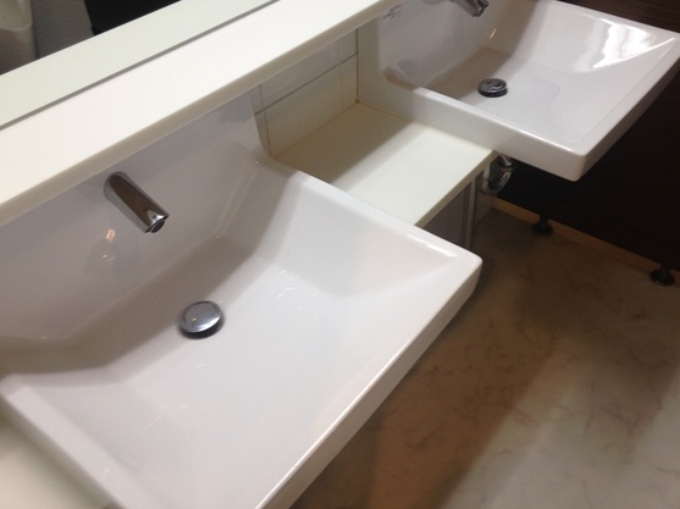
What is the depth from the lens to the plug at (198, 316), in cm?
111.1
